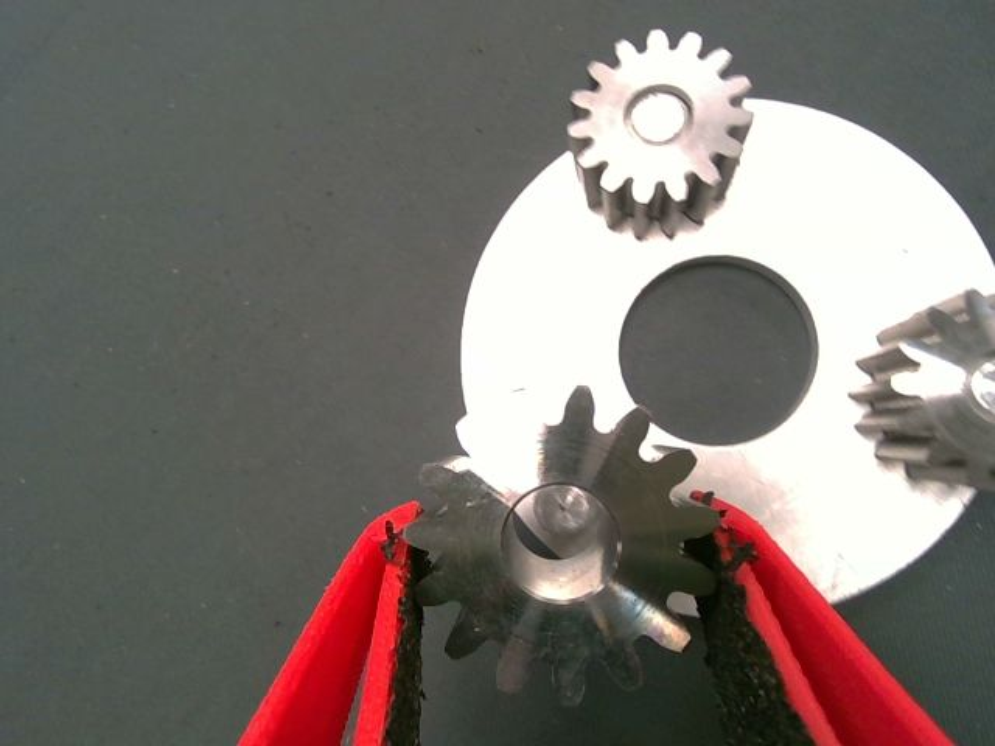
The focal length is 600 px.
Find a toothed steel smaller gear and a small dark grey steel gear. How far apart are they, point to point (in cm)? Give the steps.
Toothed steel smaller gear: pixel (658, 131), depth ≈ 14.3 cm
Small dark grey steel gear: pixel (930, 395), depth ≈ 12.7 cm
Offset in the image plane ≈ 8.3 cm
Depth offset = 14.3 - 12.7 = 1.6 cm
Total distance = √(offset in the image plane² + depth offset²) = √(8.3² + 1.6²) = 8.5 cm
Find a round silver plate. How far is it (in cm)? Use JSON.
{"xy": [830, 209], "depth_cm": 15.9}
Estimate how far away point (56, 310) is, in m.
0.206
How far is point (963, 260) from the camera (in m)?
0.151
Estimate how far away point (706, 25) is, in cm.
18.1
